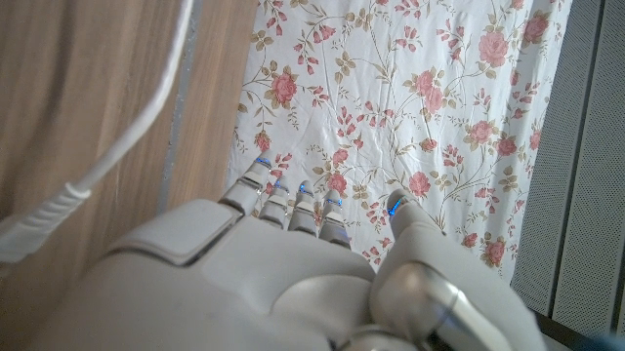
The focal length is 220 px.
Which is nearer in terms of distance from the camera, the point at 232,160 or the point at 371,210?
the point at 232,160

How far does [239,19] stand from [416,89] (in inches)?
17.09

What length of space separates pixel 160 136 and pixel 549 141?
164.0cm

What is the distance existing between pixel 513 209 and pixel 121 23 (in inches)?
34.57

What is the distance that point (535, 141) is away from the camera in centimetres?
63.9

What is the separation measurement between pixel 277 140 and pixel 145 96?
350 millimetres

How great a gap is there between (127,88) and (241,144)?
13.92 inches

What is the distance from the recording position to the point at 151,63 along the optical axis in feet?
0.54

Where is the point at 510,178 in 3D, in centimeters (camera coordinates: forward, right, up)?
(62.6, 55.9, 1.2)

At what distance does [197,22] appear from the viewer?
22.2 centimetres

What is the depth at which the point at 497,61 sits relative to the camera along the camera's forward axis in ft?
1.90

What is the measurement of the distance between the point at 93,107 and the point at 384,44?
0.58m

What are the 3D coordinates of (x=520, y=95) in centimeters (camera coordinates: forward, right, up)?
(61.8, 58.0, 23.2)

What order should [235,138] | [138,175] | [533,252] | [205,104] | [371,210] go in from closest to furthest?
[138,175] < [205,104] < [235,138] < [371,210] < [533,252]

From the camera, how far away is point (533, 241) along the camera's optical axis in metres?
1.12

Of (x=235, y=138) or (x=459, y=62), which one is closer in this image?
(x=235, y=138)

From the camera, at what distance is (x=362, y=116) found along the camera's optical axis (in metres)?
0.54

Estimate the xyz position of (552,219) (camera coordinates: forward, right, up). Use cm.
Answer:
(110.6, 120.2, -17.3)

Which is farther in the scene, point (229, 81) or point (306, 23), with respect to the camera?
point (306, 23)

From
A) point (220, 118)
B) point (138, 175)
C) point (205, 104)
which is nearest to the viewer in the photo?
point (138, 175)

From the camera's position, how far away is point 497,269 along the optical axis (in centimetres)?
64.2

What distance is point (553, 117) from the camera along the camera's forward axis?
1.12m

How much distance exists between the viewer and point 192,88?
240mm
